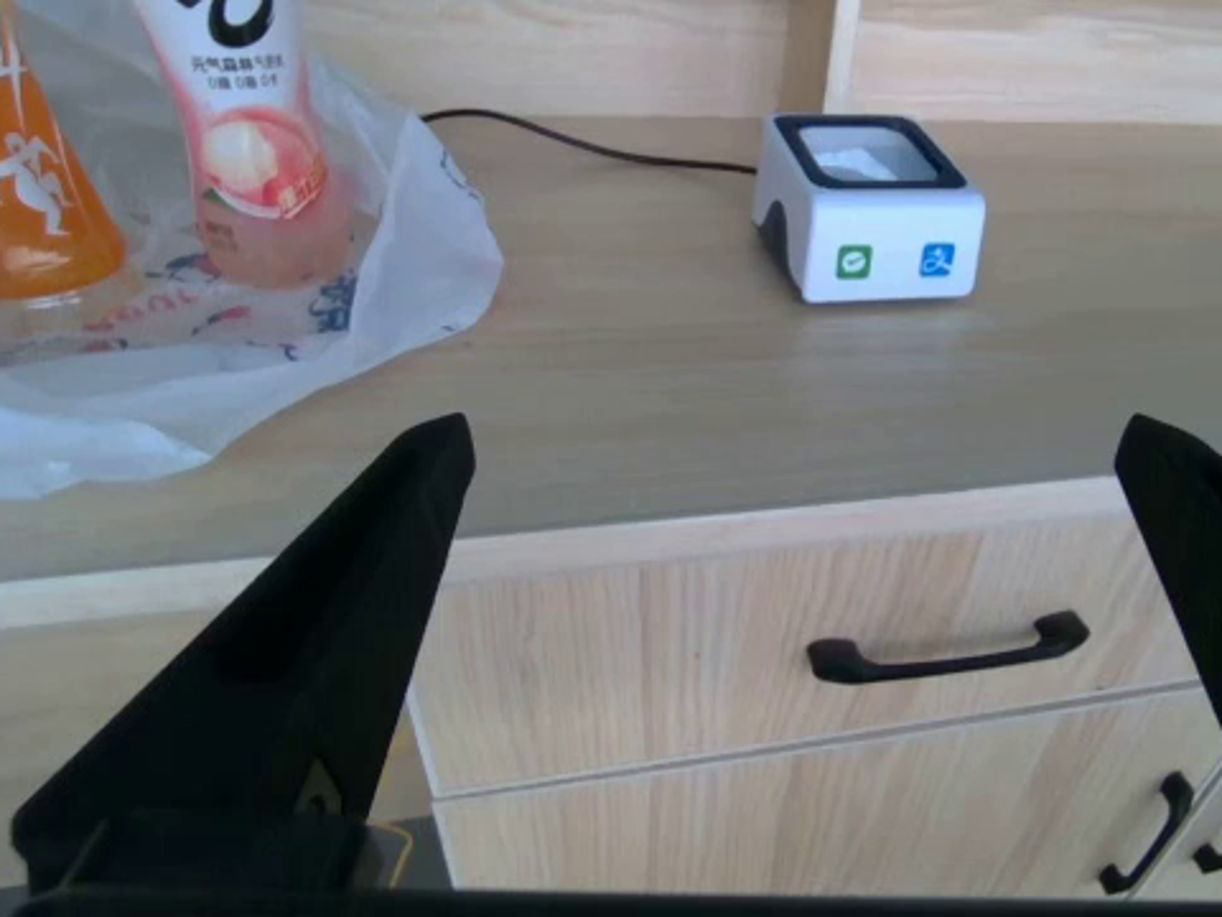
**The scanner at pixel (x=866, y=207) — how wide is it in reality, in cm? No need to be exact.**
12 cm

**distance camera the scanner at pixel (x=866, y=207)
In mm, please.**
397 mm

